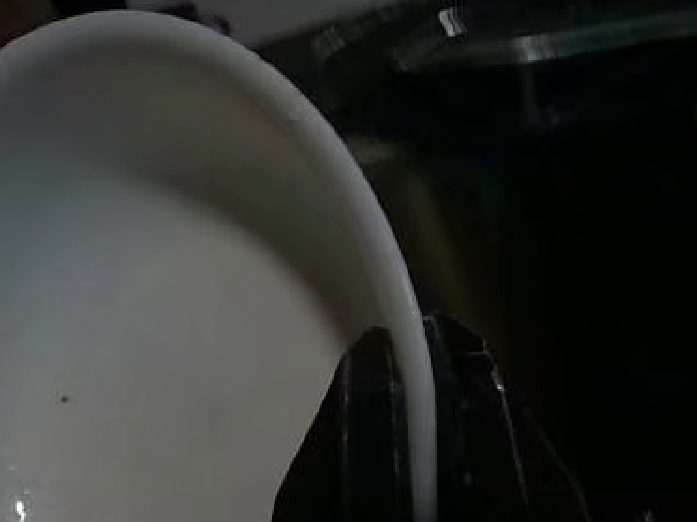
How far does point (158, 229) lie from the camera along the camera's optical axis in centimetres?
14.0

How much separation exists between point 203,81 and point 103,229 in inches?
1.85

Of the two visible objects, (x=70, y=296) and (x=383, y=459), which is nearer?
(x=383, y=459)

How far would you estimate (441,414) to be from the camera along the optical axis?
0.081 metres

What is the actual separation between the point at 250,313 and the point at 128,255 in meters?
0.029

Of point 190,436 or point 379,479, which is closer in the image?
point 379,479

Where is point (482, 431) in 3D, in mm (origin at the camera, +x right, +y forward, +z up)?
(14, 79, -17)

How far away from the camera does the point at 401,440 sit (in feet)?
0.254

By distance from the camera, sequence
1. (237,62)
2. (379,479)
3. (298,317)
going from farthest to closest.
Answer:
(298,317) → (237,62) → (379,479)

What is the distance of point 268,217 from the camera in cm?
12.4

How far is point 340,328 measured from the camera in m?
0.117

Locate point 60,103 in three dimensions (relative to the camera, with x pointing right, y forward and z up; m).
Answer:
(-0.048, 0.125, 0.026)

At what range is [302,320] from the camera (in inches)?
4.88

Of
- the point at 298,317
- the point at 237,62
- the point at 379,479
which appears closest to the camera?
the point at 379,479

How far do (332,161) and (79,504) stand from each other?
0.091 meters

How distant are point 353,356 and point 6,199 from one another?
85 millimetres

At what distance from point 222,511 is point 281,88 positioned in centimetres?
7.5

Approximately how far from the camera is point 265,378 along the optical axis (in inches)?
5.08

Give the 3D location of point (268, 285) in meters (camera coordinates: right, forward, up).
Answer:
(-0.013, 0.129, -0.004)

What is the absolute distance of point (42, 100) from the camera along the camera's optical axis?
125 millimetres

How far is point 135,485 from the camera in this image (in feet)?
0.459

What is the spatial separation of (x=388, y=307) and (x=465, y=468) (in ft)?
0.065

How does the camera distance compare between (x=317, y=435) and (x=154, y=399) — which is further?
(x=154, y=399)
